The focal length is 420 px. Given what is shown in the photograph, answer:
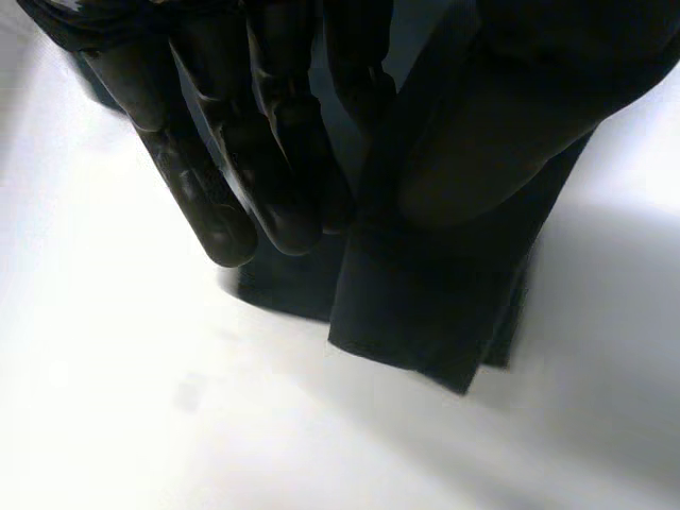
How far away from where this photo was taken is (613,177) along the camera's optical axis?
0.290m

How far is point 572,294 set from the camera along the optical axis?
0.281 m

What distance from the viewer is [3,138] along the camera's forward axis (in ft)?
2.016

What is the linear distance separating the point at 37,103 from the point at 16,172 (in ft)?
0.341

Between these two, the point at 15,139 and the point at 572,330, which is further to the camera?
the point at 15,139

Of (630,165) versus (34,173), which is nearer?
(630,165)

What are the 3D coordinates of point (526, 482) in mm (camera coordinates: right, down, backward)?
(121, 146, -269)

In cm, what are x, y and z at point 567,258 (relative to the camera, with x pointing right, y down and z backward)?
(15.7, 0.0, -28.7)

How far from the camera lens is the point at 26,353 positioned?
49.1 cm

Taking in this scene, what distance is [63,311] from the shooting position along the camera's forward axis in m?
0.475

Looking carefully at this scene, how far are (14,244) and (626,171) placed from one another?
69.1cm

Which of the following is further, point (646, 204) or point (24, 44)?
point (24, 44)

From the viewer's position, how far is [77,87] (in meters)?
0.558

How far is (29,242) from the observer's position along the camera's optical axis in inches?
21.18

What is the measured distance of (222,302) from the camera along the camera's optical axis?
386 millimetres

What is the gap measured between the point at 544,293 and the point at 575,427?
88mm

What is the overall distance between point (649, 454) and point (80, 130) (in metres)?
0.662

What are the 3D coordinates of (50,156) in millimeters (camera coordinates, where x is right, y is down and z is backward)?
(-389, -137, -554)

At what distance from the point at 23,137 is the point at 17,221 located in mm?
129

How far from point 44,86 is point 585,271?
71.8cm

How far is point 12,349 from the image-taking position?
0.506 meters
